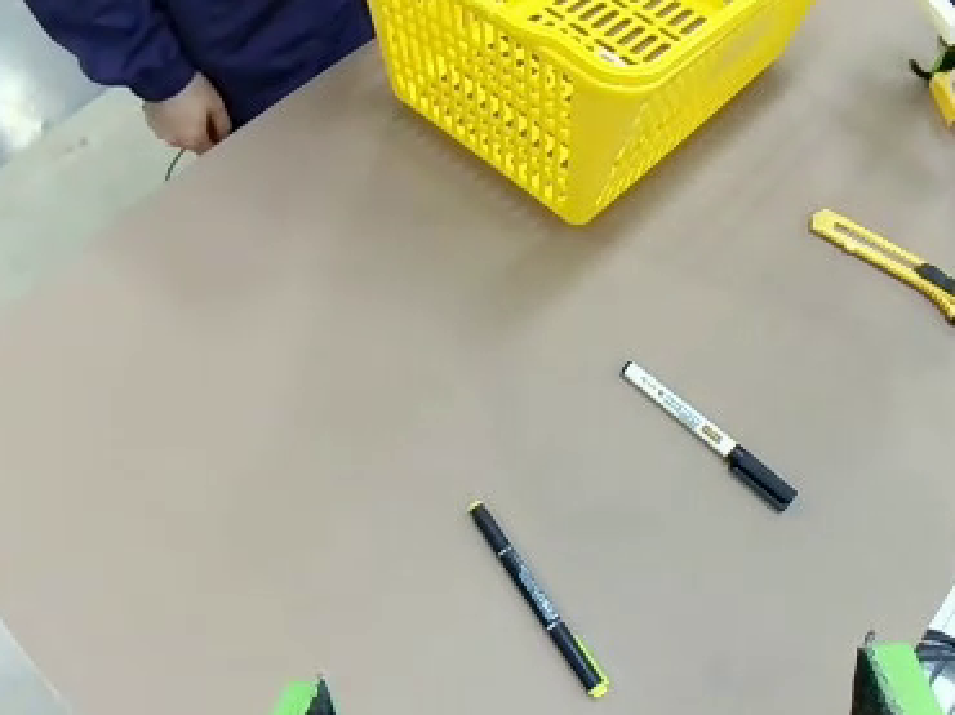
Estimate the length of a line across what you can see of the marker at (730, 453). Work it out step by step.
Real size ≈ 13.7 cm
Endpoints: (624, 365), (789, 503)
Apparent size = sqrt((789 - 624)^2 + (503 - 365)^2) = 215 px
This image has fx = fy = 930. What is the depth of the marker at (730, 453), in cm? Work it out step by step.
Distance from the camera = focal length * real size / apparent size = 930 * 13.7 / 215 = 59.3 cm
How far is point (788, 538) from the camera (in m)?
0.564
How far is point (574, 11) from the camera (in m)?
0.747
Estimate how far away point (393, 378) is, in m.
0.587
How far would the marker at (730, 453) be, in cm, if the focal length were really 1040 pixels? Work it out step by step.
Distance from the camera = focal length * real size / apparent size = 1040 * 13.7 / 215 = 66.3 cm
